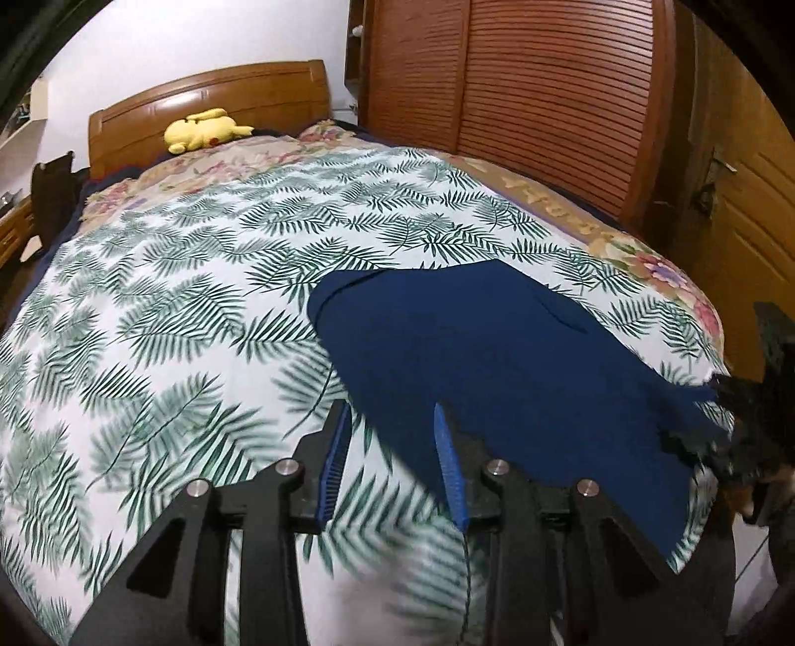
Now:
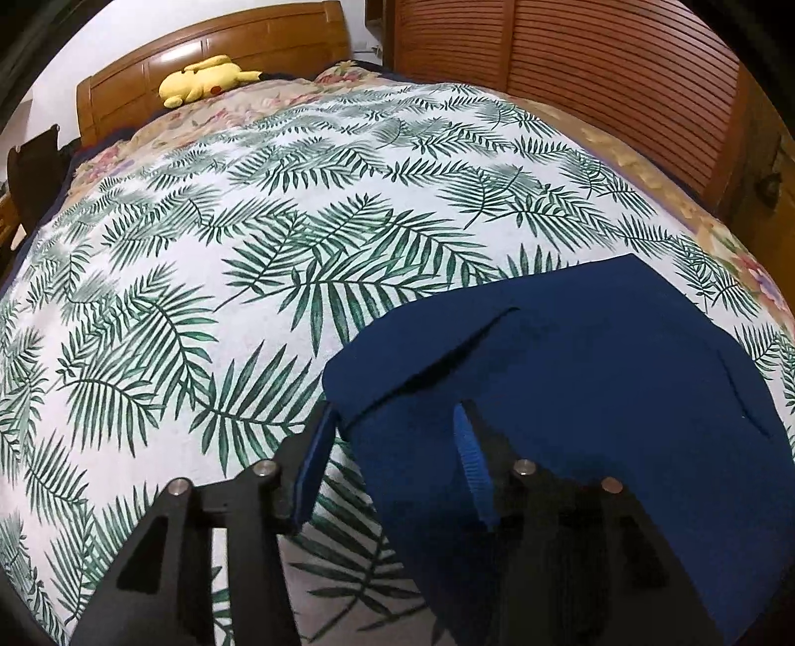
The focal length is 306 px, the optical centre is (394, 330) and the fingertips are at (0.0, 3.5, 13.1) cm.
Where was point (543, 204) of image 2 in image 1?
[447, 238]
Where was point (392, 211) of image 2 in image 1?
[347, 247]
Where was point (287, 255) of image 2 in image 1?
[285, 270]
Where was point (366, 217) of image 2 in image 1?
[331, 251]
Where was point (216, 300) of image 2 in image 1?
[242, 292]
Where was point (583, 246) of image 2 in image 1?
[468, 260]
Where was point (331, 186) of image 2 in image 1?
[310, 231]
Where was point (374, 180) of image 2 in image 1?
[338, 228]
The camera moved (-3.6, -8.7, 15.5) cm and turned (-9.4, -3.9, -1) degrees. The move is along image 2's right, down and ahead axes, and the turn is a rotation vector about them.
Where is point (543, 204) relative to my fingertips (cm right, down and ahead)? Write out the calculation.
In image 1: (447, 238)
Lens distortion: too large to triangulate
Depth ≈ 27.0 cm
Right of the camera ≈ 15.4 cm
Down from the camera ≈ -13.0 cm
From the fingertips = (right, down, depth) − fingertips = (15.4, -13.0, 27.0) − (0.0, 3.5, 13.1) = (15.4, -16.5, 13.9) cm
Is that point where the fingertips would close? no
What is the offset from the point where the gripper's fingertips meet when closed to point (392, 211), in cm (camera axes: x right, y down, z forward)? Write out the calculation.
In image 1: (347, 247)
Lens distortion: too large to triangulate
Depth ≈ 25.7 cm
Right of the camera ≈ -0.2 cm
Down from the camera ≈ -10.5 cm
From the fingertips = (right, down, depth) − fingertips = (-0.2, -10.5, 25.7) − (0.0, 3.5, 13.1) = (-0.2, -14.0, 12.6) cm
Is that point where the fingertips would close? no
